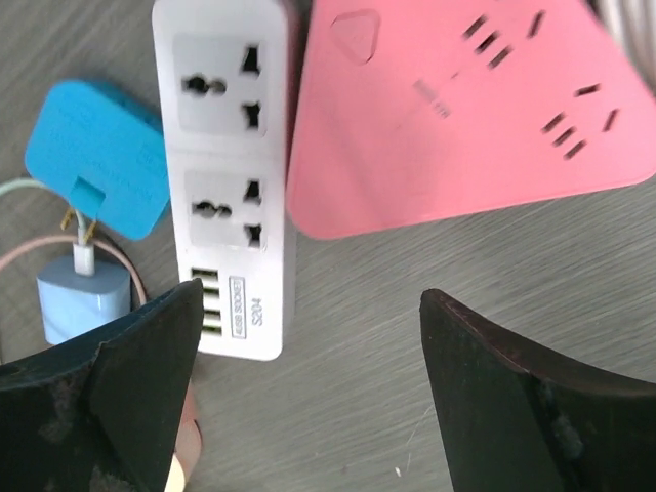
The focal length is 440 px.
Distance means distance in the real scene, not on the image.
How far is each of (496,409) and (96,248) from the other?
0.22 meters

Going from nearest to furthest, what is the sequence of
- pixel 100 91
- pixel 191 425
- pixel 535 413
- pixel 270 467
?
pixel 535 413 < pixel 100 91 < pixel 191 425 < pixel 270 467

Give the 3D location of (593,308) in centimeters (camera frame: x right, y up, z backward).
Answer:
(13.0, -3.0, -21.8)

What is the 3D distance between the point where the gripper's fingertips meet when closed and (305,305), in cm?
9.0

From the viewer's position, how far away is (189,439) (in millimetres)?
275

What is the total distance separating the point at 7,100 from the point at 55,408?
0.20 m

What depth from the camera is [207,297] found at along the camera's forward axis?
206mm

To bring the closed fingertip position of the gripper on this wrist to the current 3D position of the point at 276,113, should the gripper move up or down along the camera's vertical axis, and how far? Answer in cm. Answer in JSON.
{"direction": "up", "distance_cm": 6.6}

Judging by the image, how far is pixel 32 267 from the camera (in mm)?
248

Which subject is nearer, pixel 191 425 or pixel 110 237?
pixel 110 237

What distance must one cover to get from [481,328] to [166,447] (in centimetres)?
8.7

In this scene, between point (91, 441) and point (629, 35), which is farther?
point (629, 35)

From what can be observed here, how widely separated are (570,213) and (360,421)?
0.17 m

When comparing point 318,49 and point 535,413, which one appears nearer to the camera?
point 535,413

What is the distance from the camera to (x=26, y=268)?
0.25 meters

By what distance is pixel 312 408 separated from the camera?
0.27 meters

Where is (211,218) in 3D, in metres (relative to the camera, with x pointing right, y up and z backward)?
(-0.049, 0.011, -0.187)

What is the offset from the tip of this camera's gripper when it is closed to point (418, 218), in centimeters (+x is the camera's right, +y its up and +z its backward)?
(3.9, 2.7, -1.4)

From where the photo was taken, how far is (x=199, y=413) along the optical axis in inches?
11.20

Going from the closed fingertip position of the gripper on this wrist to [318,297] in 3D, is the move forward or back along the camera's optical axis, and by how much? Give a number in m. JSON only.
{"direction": "forward", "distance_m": 0.084}

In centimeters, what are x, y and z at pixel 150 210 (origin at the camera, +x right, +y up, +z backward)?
(-8.2, 1.6, -20.2)

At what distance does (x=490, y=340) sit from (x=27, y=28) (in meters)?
0.22

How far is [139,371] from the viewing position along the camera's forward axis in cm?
9.9

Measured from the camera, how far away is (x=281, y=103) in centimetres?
16.2

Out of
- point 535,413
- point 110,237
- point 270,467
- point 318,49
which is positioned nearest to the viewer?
point 535,413

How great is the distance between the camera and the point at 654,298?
0.21m

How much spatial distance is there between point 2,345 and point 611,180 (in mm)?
345
